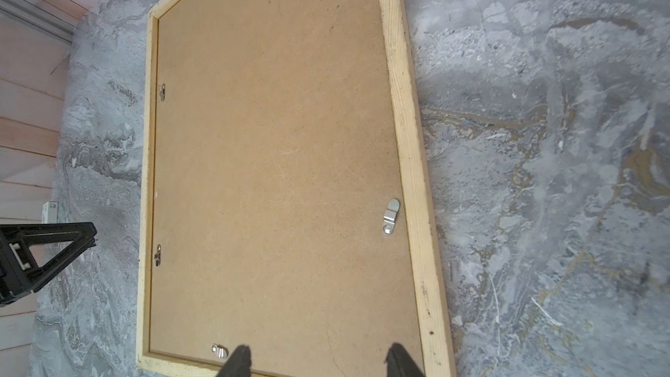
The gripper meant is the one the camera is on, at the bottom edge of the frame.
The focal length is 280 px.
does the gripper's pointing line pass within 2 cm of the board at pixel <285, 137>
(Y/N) N
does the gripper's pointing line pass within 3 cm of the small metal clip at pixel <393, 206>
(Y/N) N
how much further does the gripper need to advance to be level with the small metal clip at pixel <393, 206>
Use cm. 11.1
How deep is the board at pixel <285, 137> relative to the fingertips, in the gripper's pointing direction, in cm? 18.6
